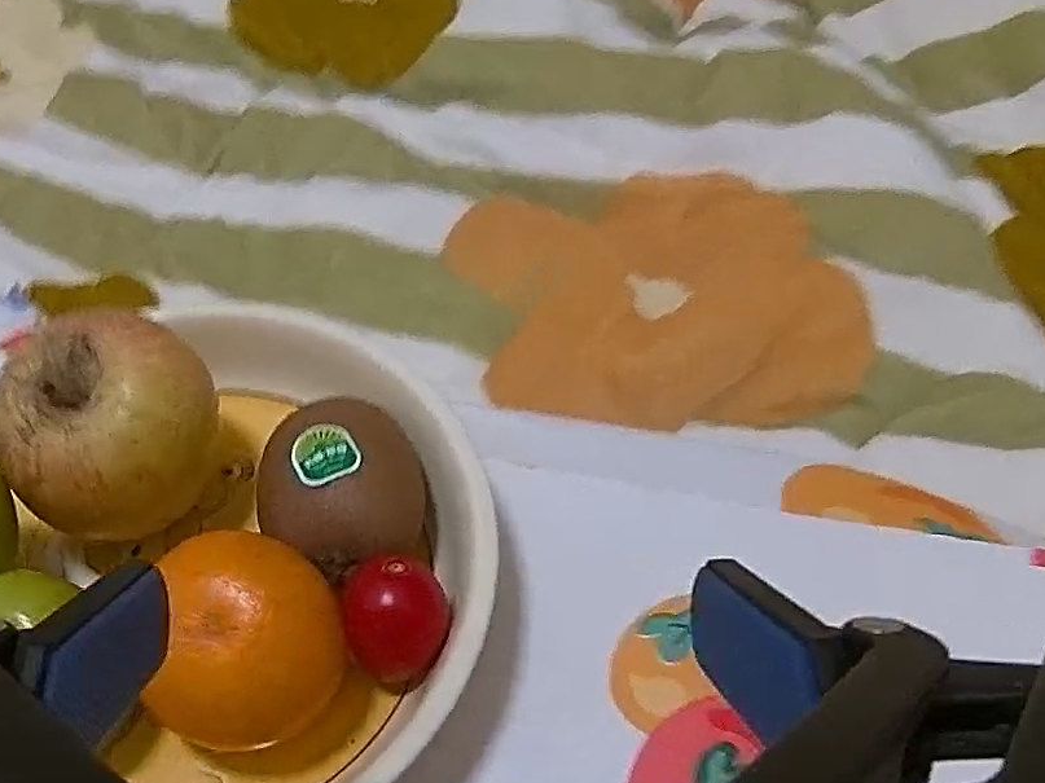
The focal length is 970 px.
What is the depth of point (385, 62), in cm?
80.0
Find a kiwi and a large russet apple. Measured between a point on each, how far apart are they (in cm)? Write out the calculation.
Kiwi: at (339, 469), depth: about 26.2 cm
Large russet apple: at (101, 405), depth: about 26.0 cm
Gap in the image plane: about 6.9 cm
Depth gap = 26.2 - 26.0 = 0.2 cm
Straight-line distance = sqrt(gap in the image plane^2 + depth gap^2) = sqrt(6.9^2 + 0.2^2) = 6.9 cm
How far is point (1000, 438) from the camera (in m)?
0.481
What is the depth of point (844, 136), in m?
0.635
